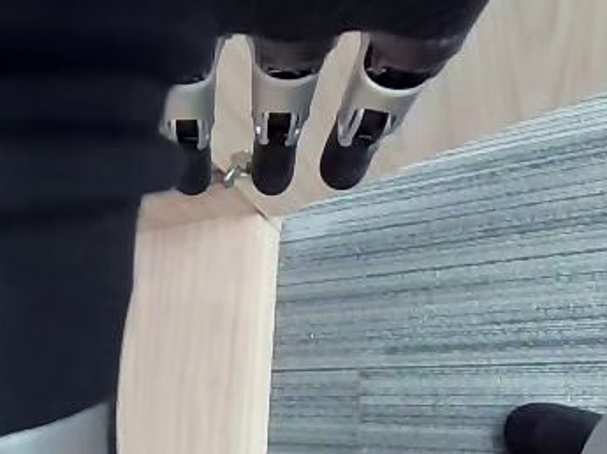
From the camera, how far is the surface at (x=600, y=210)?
roughly 627 millimetres
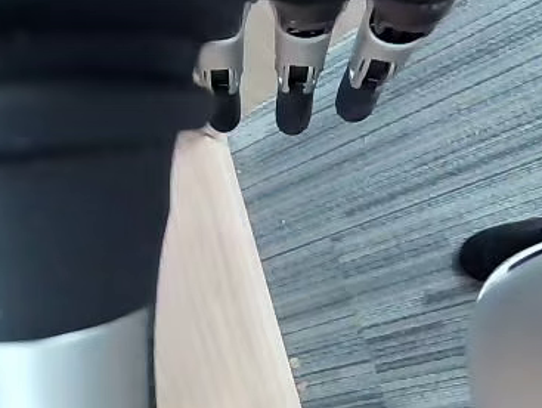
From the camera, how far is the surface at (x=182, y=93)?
roughly 62 millimetres
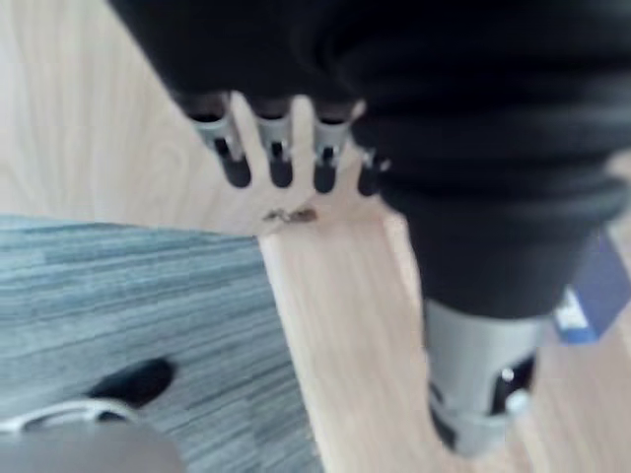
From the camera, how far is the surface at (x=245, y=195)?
roughly 421 millimetres
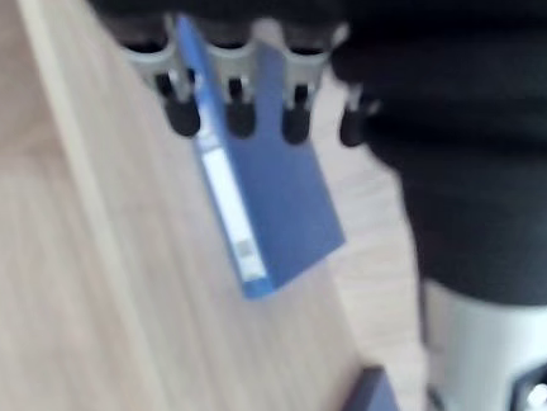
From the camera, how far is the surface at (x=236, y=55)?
roughly 116 millimetres
